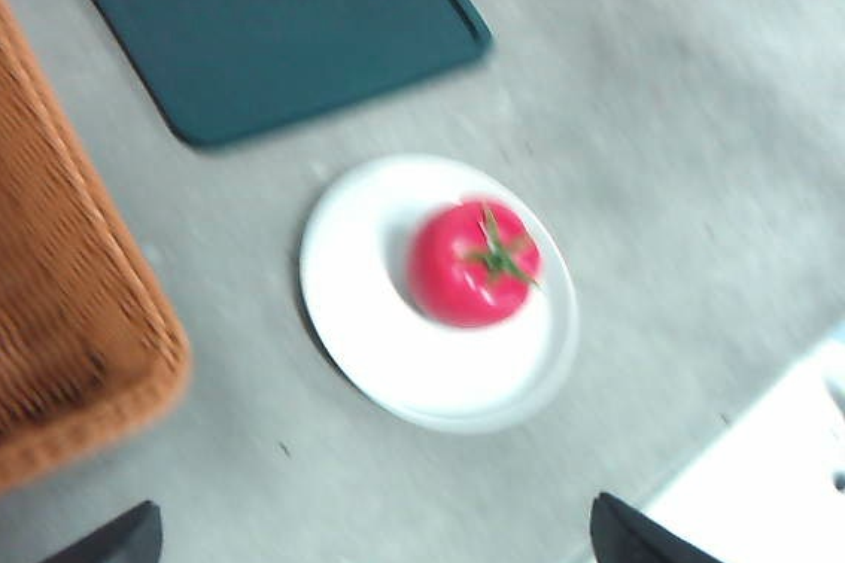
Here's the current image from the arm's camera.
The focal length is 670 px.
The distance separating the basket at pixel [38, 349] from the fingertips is 29 centimeters.
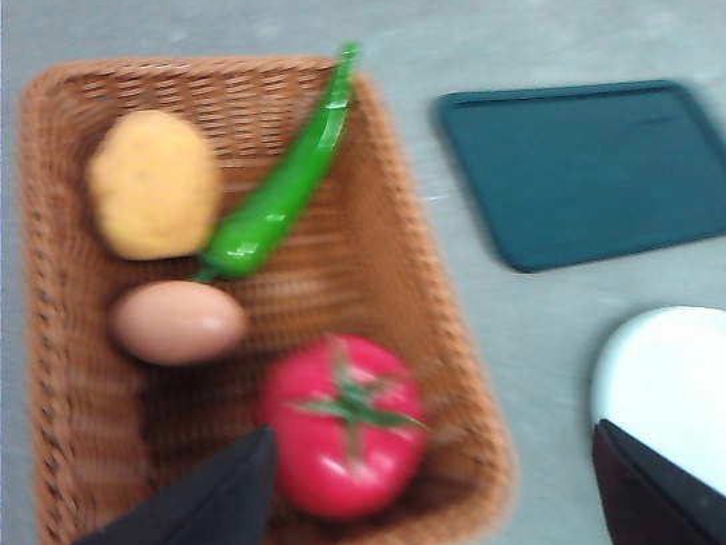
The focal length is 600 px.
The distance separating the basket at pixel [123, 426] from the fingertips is 23 centimeters.
